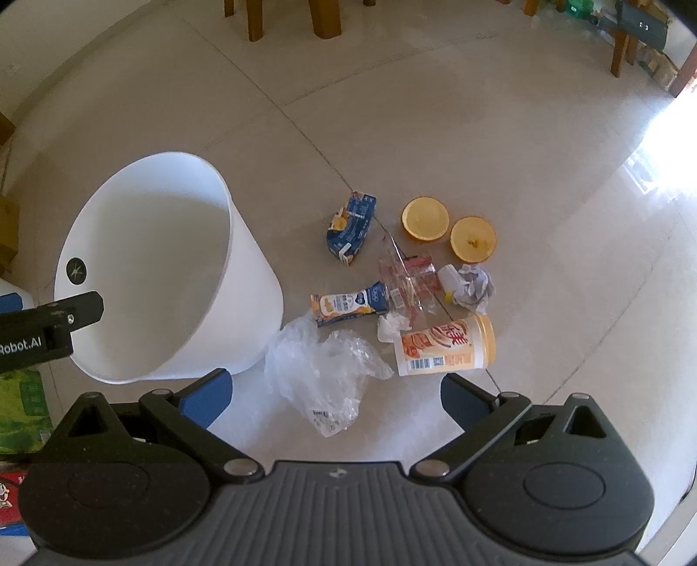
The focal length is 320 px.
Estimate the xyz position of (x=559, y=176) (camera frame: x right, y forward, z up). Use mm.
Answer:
(438, 510, 256)

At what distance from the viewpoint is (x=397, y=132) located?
0.546m

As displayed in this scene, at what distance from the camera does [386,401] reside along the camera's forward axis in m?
0.463

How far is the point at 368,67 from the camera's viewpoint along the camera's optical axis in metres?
0.603

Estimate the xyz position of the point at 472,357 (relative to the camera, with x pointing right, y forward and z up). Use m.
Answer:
(0.177, 0.417, -0.076)

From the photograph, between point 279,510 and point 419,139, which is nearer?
point 279,510

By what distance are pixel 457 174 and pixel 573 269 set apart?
0.880ft

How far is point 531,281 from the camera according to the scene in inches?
18.45

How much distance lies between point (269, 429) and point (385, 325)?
0.235 meters

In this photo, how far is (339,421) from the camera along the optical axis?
42.1cm

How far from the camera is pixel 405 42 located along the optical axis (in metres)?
0.630

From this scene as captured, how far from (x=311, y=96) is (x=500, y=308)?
1.836ft

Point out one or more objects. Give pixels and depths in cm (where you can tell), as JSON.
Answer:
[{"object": "green box", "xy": [24, 405]}, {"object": "clear wrapper", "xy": [407, 283]}, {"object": "bin", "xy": [244, 288], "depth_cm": 29.7}, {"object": "crumpled clear plastic bag", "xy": [323, 375]}, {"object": "orange-and-white paper cup", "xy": [444, 346], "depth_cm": 42.5}]

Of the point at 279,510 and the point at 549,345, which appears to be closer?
the point at 279,510

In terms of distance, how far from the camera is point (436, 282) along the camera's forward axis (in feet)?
1.668

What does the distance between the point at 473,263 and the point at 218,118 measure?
23.72 inches

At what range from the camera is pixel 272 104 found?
587 millimetres
